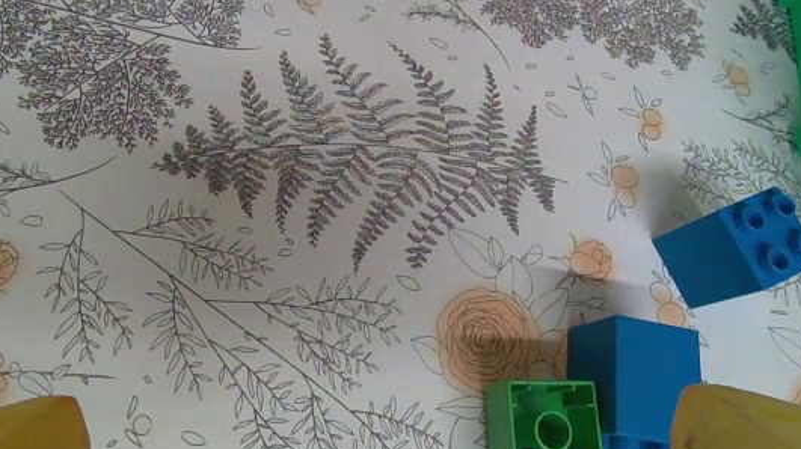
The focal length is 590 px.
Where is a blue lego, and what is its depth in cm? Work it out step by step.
Pixel: (748, 246)
Opposite edges: (721, 210), (758, 291)
Apparent size = √((758 - 721)² + (291 - 210)²) = 89 px
Actual size ≈ 3.1 cm
Depth = focal length · actual size / apparent size = 590 · 3.1 / 89 = 20.6 cm
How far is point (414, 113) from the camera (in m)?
0.245
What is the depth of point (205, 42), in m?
0.238
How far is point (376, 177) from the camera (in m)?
0.232
